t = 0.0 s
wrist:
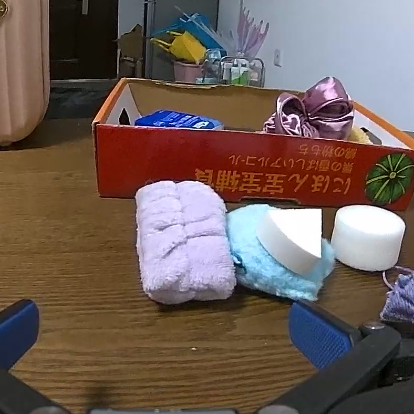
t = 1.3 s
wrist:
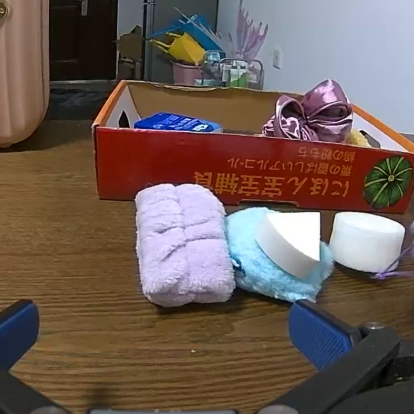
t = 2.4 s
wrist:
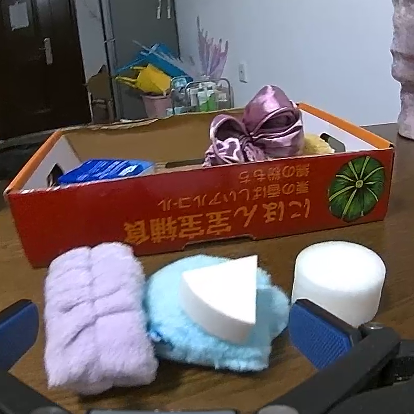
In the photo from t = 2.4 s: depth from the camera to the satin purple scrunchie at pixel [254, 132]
The satin purple scrunchie at pixel [254, 132] is at a depth of 34.2 cm.
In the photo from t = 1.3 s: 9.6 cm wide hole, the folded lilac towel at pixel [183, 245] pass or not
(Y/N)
Y
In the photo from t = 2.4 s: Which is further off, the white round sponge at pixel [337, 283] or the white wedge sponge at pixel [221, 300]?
Between the white round sponge at pixel [337, 283] and the white wedge sponge at pixel [221, 300], the greater distance from the camera belongs to the white round sponge.
